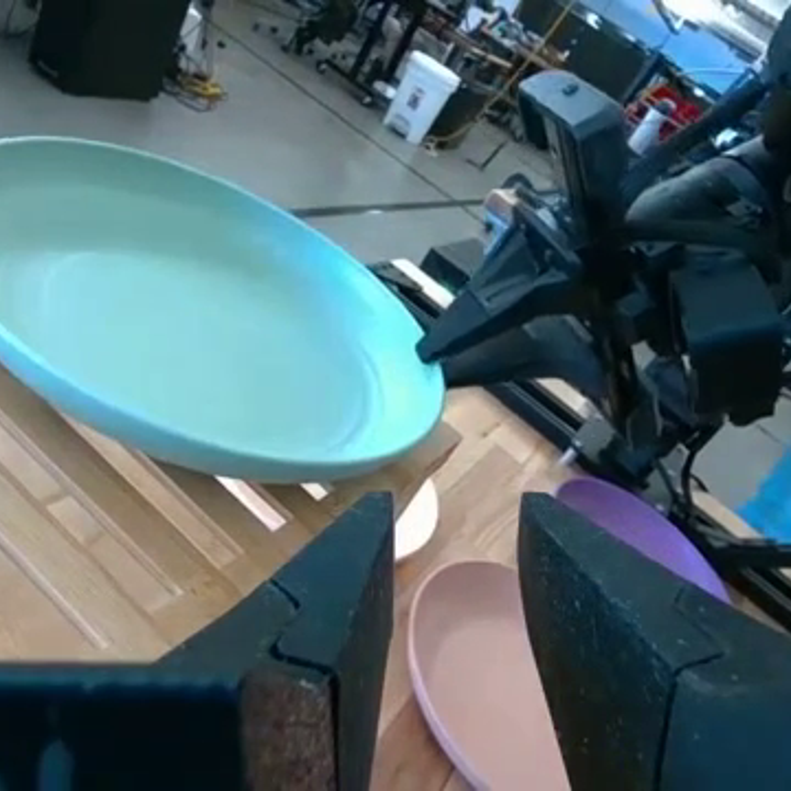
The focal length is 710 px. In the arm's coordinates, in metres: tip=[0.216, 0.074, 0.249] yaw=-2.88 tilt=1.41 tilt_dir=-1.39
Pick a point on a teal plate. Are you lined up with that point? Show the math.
Teal plate: at (163, 304)
Going straight down, the gripper lands: below the image
Offset right in the image ≈ -0.075 m
Offset up in the image ≈ 0.181 m
Image right, in the arm's axes = (cos(yaw), sin(yaw)) = (cos(-2.88), sin(-2.88)) = (-0.966, -0.259)
Image up, in the arm's axes = (-sin(yaw), cos(yaw)) = (0.259, -0.966)
Move = offset right × image right + offset up × image up = -0.075 × (-0.966, -0.259) + 0.181 × (0.259, -0.966) = (0.119, -0.155) m
New position = tip + move = (0.216, 0.074) + (0.119, -0.155) = (0.335, -0.081) m
Length of the move = √(0.119² + (-0.155)²) = 0.195 m
Lined up (within 0.02 m)? 0.195 ≥ 0.02, so no
